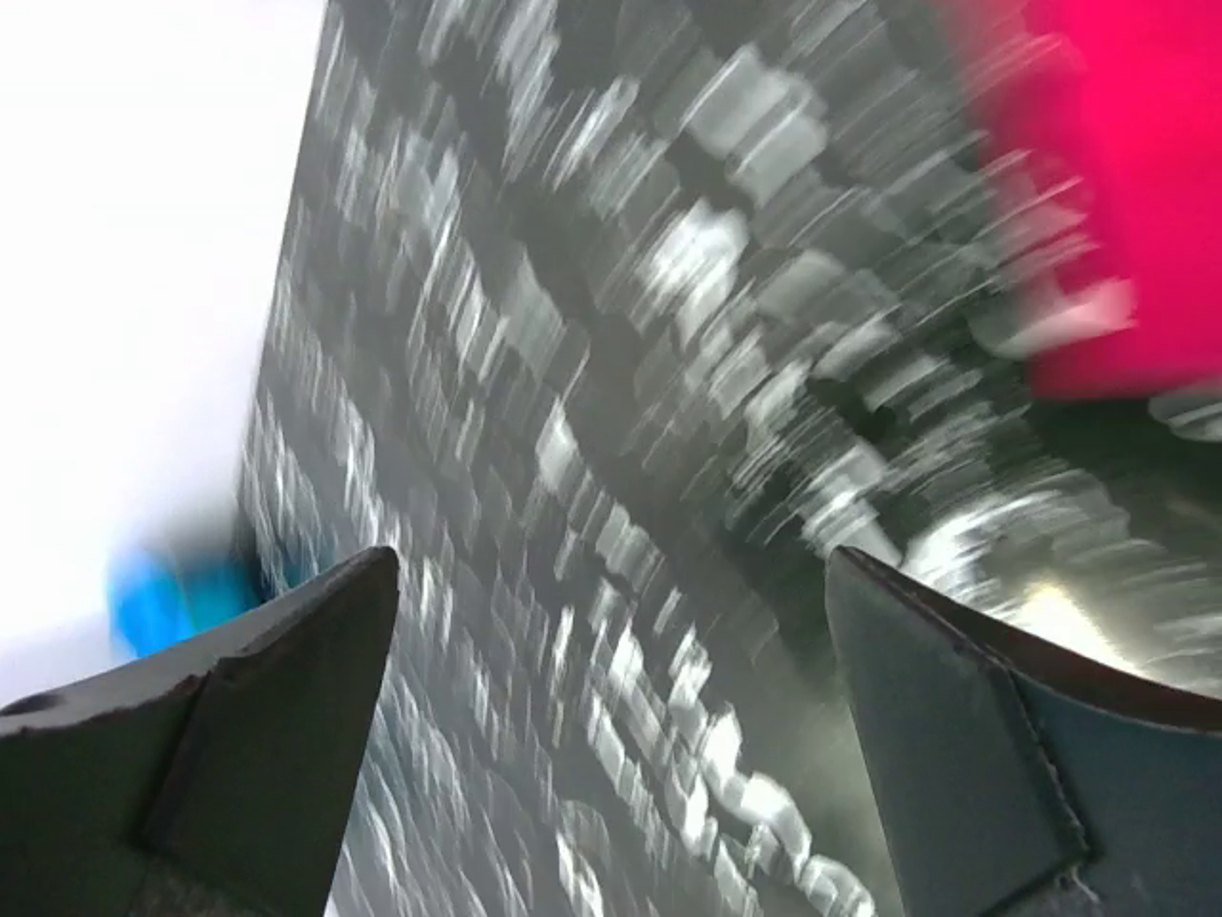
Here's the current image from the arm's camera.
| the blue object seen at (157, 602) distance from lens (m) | 0.833 |
